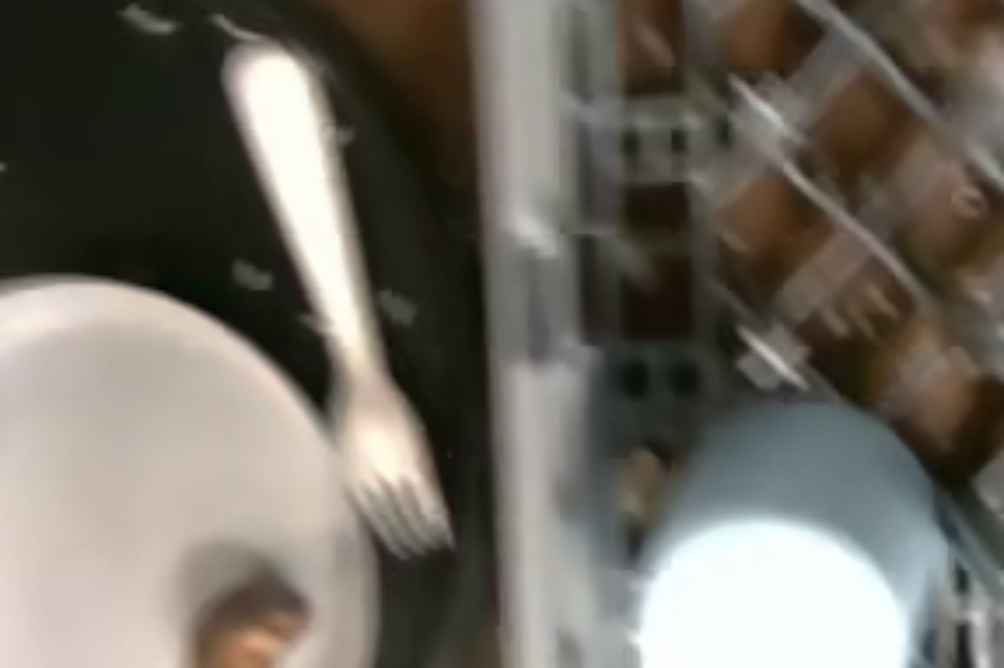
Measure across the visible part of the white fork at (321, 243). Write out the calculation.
Real size ≈ 16.4 cm
Edge pixels: (260, 43), (417, 554)
Size in the image = √((417 - 260)² + (554 - 43)²) = 535 px
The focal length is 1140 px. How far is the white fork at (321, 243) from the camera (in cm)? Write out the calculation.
Depth = focal length · real size / size in the image = 1140 · 16.4 / 535 = 34.9 cm
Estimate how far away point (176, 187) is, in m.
0.36
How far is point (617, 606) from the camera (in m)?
0.32
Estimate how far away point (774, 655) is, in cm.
24.0
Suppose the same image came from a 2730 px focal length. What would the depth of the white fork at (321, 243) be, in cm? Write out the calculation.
Depth = focal length · real size / size in the image = 2730 · 16.4 / 535 = 83.7 cm
